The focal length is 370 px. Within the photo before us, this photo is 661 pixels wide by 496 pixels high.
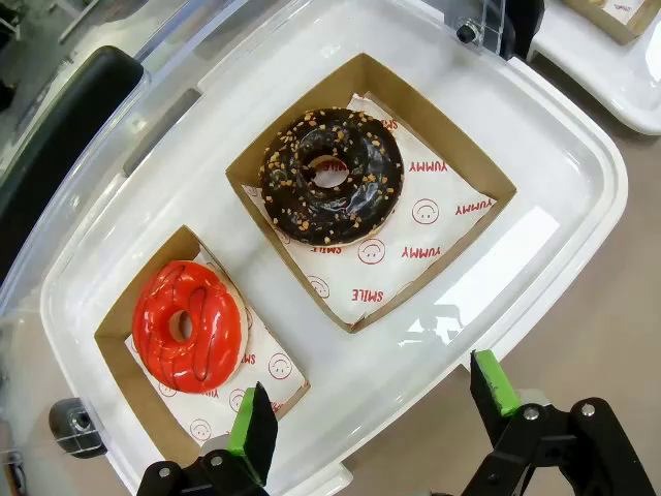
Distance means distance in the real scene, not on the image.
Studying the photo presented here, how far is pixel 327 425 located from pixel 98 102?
8.75 inches

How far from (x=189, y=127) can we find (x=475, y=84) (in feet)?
0.742

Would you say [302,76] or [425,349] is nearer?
[425,349]

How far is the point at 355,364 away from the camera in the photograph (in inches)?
9.13

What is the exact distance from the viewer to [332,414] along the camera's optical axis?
0.753 ft

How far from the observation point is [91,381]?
0.893ft

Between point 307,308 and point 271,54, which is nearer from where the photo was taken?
point 307,308

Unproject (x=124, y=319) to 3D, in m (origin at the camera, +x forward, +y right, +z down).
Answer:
(0.267, -0.165, 0.054)

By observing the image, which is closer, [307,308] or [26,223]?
[26,223]

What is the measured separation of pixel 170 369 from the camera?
0.232 meters

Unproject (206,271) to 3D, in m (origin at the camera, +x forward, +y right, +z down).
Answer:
(0.240, -0.082, 0.012)

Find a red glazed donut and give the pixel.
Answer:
(188, 327)

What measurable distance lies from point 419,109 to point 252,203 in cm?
12.8

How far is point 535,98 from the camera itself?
215mm

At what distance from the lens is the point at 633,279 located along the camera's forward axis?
203 mm

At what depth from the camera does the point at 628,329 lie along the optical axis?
7.86 inches

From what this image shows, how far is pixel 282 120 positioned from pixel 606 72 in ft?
0.838

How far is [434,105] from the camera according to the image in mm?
219

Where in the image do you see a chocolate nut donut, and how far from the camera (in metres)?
(331, 176), 0.249 metres
